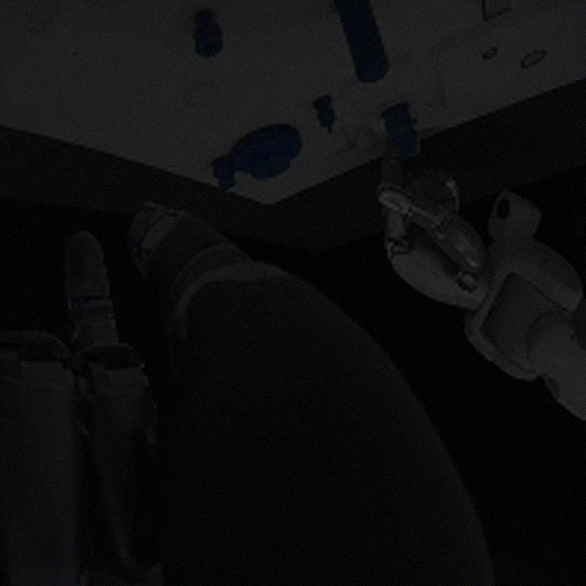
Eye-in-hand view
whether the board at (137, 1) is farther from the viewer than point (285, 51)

no

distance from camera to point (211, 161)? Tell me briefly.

The camera is separated from point (211, 161) by 0.343m.

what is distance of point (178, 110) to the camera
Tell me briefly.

In this image, the depth of point (178, 110) is roughly 0.254m.

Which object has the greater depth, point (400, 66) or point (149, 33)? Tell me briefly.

Between point (149, 33) and point (400, 66), the one that lies farther from the camera is point (400, 66).

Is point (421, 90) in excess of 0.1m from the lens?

yes

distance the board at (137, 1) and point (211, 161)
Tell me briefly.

The vector from the board at (137, 1) to point (211, 161) has a length of 0.201m.

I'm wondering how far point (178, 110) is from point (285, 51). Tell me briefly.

Between point (285, 51) and point (178, 110), the distance is 0.087m.

